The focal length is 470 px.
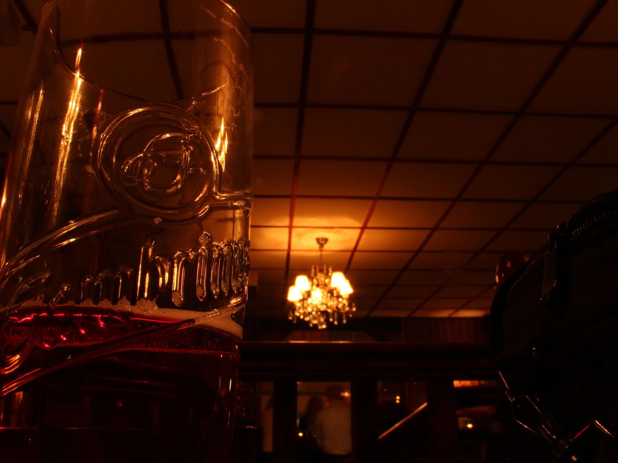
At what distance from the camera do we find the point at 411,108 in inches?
125

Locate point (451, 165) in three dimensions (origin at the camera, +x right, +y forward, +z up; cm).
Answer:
(117, 389, 54)

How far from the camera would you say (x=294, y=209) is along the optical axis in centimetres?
459

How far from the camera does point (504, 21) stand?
2529 millimetres

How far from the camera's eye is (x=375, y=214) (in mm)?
4756

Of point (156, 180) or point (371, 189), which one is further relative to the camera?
point (371, 189)

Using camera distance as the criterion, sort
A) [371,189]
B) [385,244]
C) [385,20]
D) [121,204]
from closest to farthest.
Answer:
[121,204], [385,20], [371,189], [385,244]

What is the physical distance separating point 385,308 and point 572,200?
4.73 meters

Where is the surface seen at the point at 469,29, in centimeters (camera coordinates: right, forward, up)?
(87, 257, 109)

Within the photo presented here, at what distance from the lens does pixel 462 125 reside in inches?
133

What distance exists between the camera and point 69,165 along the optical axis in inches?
10.8

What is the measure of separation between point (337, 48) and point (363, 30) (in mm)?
178

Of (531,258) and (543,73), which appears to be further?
(543,73)

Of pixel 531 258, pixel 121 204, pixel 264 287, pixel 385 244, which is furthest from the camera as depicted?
pixel 264 287

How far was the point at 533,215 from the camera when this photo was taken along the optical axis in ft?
15.8

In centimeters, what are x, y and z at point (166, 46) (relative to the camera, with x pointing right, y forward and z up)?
(-9, 29, 11)

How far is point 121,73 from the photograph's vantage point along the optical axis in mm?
295

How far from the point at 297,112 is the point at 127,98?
2971 millimetres

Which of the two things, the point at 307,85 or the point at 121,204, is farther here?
the point at 307,85

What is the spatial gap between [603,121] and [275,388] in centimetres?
337

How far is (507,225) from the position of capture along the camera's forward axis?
5.05m

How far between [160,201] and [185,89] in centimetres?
8

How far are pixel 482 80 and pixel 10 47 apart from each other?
2761mm
